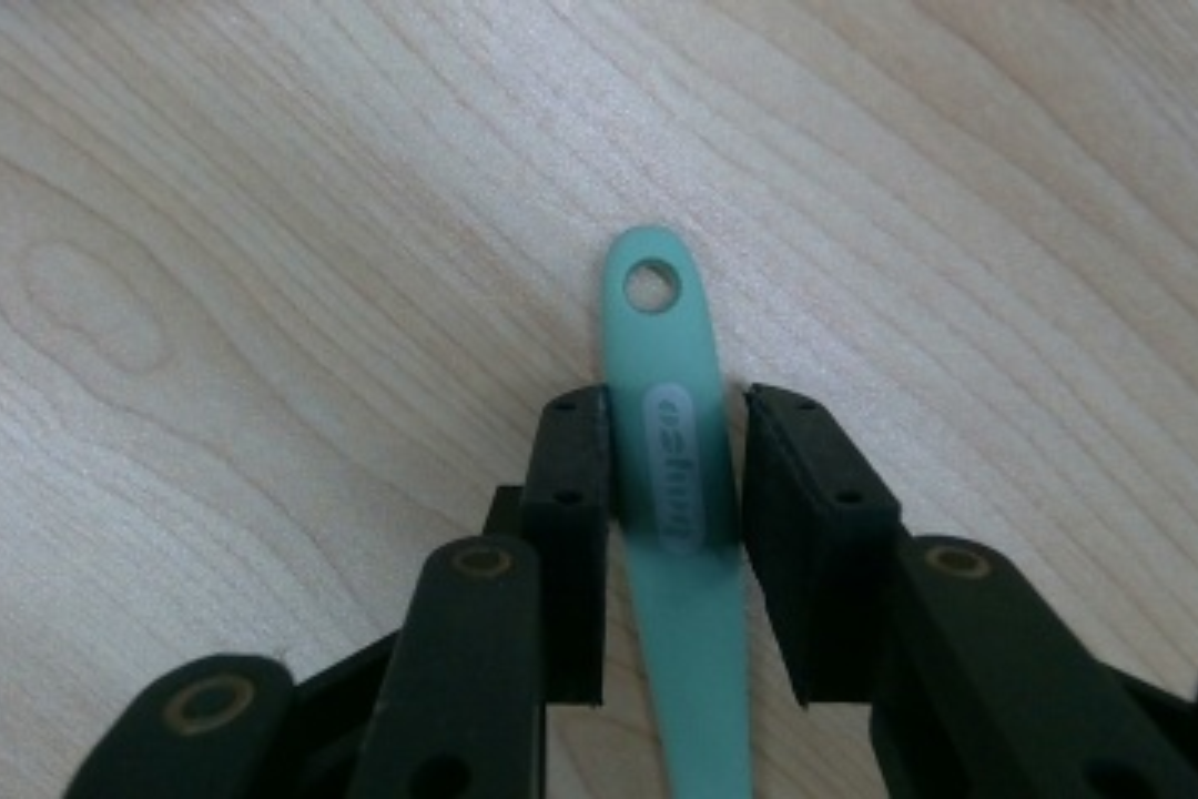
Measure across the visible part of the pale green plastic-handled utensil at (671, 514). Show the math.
Physical span ~ 1.4 cm
Edges: (624, 519), (733, 508)
Apparent span = sqrt((733 - 624)**2 + (519 - 508)**2) = 110 px
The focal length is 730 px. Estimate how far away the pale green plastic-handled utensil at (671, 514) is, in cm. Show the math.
Depth = focal length * physical span / apparent span = 730 * 1.4 / 110 = 9.3 cm
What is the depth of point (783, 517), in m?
0.080
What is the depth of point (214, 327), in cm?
10.7
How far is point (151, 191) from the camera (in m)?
0.105
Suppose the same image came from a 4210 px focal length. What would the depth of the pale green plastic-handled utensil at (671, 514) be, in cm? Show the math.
Depth = focal length * physical span / apparent span = 4210 * 1.4 / 110 = 53.6 cm
